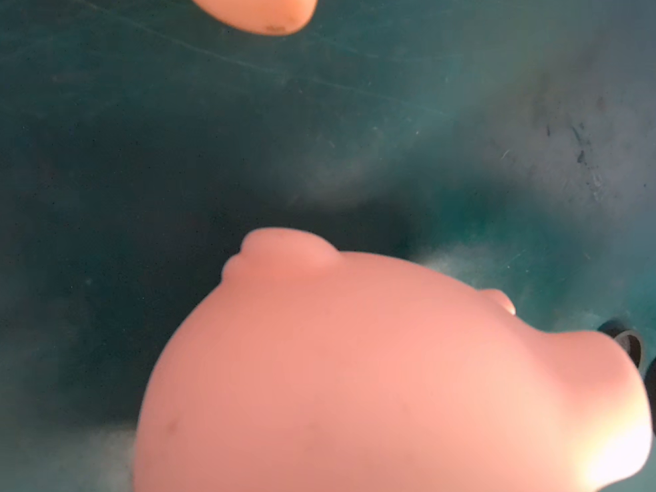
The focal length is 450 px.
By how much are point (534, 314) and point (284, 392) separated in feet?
0.517

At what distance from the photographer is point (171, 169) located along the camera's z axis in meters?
0.126

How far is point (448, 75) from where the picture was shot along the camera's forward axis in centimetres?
15.2

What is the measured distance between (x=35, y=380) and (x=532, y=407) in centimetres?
12.6

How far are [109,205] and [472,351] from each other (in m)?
0.099

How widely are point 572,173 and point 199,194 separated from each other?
152 millimetres

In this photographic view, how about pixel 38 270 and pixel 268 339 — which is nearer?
pixel 268 339

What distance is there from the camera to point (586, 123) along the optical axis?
18.1cm

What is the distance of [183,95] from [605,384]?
118 mm

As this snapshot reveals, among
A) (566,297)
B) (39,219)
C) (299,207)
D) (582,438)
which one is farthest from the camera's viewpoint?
(566,297)

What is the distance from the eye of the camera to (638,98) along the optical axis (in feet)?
0.623

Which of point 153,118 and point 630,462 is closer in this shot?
point 630,462

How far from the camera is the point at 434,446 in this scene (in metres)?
0.071

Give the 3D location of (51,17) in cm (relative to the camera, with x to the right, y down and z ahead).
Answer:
(-6.5, -5.0, 10.9)

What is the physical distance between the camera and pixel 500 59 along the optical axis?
6.22 inches

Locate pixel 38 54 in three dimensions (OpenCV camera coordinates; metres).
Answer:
(-0.068, -0.043, 0.110)

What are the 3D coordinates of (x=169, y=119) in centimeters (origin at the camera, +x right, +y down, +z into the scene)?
(-4.3, -3.2, 12.3)

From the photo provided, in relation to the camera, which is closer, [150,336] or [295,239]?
[295,239]

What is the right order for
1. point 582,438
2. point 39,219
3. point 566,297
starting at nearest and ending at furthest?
point 582,438, point 39,219, point 566,297

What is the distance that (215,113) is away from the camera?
127 mm

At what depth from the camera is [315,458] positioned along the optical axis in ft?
0.234

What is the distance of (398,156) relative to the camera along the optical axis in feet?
0.499
